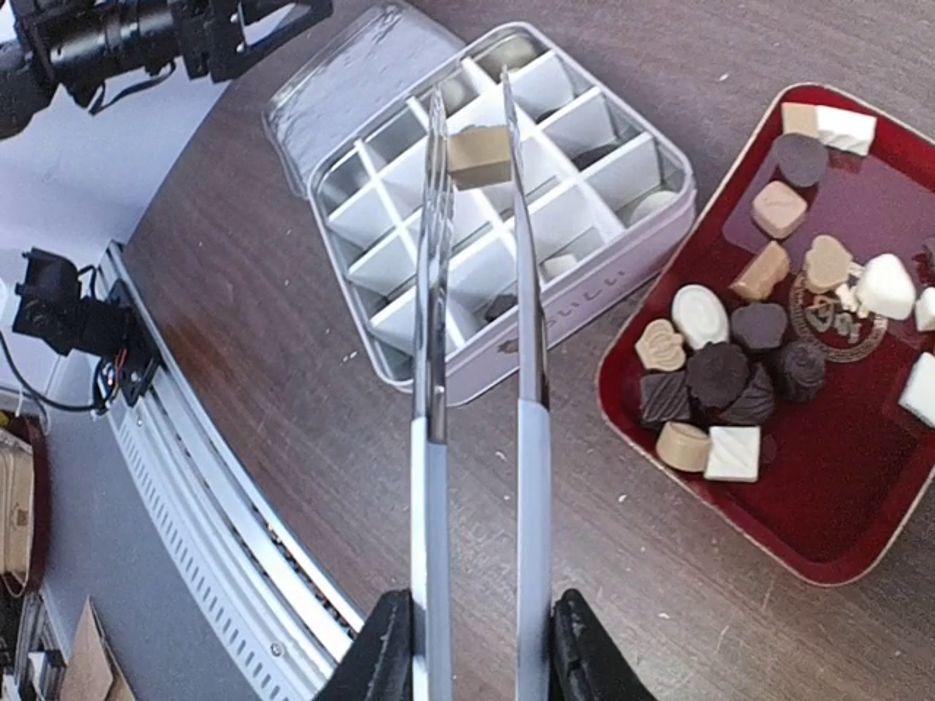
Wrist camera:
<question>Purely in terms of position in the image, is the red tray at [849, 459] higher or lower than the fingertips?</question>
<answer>higher</answer>
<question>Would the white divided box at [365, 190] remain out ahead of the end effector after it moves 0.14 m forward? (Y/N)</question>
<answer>Y</answer>
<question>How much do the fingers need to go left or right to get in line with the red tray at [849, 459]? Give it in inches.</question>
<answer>right by 7</answer>
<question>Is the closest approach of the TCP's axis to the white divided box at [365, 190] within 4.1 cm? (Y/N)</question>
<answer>N</answer>
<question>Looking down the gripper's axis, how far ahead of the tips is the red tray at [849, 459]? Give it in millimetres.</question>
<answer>86</answer>
